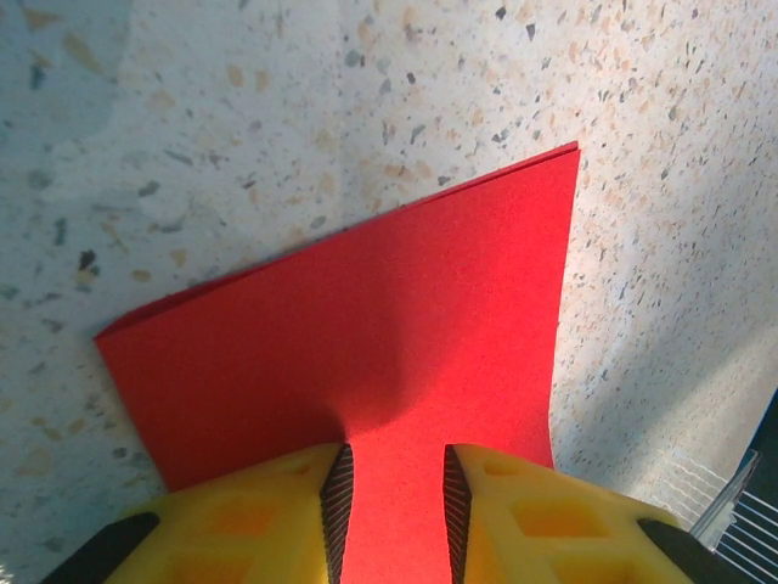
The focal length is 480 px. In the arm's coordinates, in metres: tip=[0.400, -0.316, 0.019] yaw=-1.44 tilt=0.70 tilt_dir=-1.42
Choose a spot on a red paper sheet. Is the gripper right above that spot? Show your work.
Red paper sheet: pixel (398, 337)
Spot straight below the gripper: (371, 443)
Error right in the image ≈ 0.006 m
Error up in the image ≈ 0.024 m
Image right, in the arm's axes = (cos(yaw), sin(yaw)) = (cos(-1.44), sin(-1.44)) = (0.130, -0.991)
Image up, in the arm's axes = (-sin(yaw), cos(yaw)) = (0.991, 0.130)
Move = error right × image right + error up × image up = 0.006 × (0.130, -0.991) + 0.024 × (0.991, 0.130) = (0.025, -0.003) m
New position = tip + move = (0.400, -0.316) + (0.025, -0.003) = (0.425, -0.319) m
Length of the move = √(0.025² + (-0.003)²) = 0.025 m
Lined up (within 0.02 m)? 0.025 ≥ 0.02, so no
